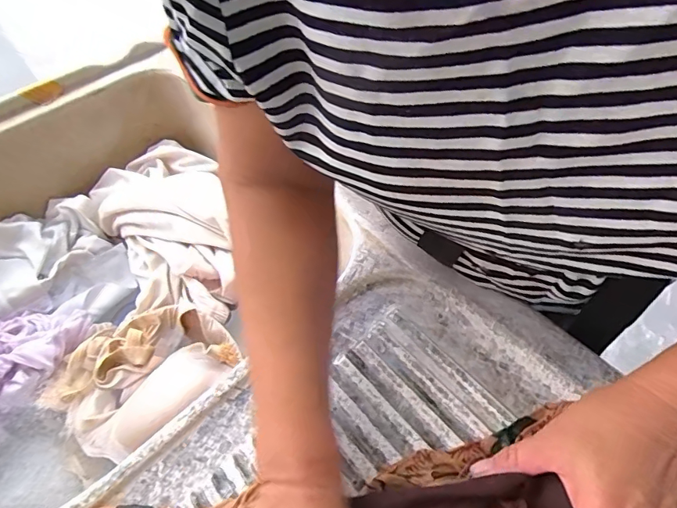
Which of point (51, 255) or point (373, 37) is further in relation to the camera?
point (51, 255)

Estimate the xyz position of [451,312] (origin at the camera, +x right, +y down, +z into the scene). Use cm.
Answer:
(9.0, 4.6, 36.6)

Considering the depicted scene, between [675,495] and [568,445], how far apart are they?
0.051 meters

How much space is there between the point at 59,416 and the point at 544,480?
0.474 metres

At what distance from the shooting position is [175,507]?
1.101ft

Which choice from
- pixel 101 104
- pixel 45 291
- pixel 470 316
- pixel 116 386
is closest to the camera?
pixel 470 316

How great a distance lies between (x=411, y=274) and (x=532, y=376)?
0.118 m

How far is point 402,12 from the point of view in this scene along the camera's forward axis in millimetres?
156

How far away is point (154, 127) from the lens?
655mm

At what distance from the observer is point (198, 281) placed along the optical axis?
21.36 inches

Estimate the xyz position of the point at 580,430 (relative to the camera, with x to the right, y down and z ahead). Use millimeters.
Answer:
(137, 100, 262)

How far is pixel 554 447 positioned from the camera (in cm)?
26.6

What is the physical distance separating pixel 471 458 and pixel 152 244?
439 mm

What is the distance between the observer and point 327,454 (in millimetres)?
270

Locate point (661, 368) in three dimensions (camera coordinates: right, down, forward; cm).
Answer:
(18.0, 6.4, 25.6)

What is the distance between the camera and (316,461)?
0.869 feet

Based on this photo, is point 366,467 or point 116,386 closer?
point 366,467

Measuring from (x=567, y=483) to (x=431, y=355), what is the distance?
0.393 ft

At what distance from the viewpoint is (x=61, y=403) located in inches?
19.69

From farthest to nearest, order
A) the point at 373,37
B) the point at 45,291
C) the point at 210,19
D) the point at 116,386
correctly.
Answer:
the point at 45,291
the point at 116,386
the point at 210,19
the point at 373,37

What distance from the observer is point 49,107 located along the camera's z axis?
0.626 metres

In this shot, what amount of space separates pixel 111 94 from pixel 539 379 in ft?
2.174

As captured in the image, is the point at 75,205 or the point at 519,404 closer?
the point at 519,404
